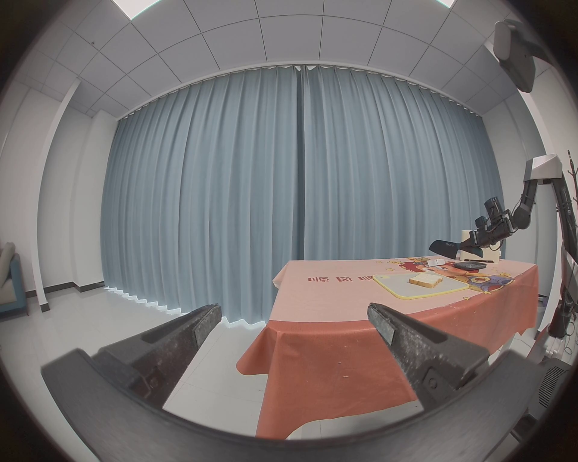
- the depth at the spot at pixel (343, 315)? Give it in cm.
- 25.6 centimetres
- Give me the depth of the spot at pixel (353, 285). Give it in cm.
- 41.2 centimetres
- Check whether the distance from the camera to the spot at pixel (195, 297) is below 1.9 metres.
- yes
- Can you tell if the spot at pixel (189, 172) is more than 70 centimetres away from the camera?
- yes
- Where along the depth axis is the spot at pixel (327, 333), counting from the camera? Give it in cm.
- 20.9 centimetres
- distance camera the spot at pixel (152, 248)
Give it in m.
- 1.383 metres
